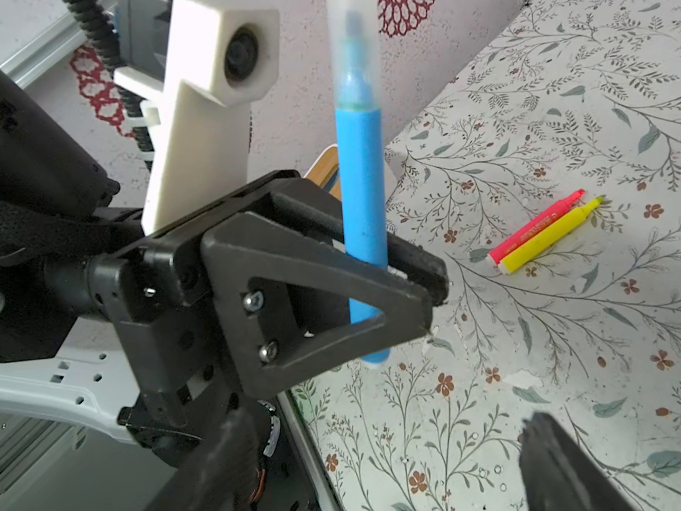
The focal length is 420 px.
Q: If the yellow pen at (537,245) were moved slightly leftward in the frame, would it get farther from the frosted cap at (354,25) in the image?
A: no
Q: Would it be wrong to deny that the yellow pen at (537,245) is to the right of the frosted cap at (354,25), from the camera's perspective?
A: yes
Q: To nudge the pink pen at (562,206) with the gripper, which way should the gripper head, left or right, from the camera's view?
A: right
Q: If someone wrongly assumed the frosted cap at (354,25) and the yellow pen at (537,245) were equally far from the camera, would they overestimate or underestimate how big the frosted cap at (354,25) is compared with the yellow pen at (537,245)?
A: overestimate
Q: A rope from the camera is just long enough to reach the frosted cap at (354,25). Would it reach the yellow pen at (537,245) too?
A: no
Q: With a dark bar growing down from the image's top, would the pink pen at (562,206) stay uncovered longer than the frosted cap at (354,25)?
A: yes
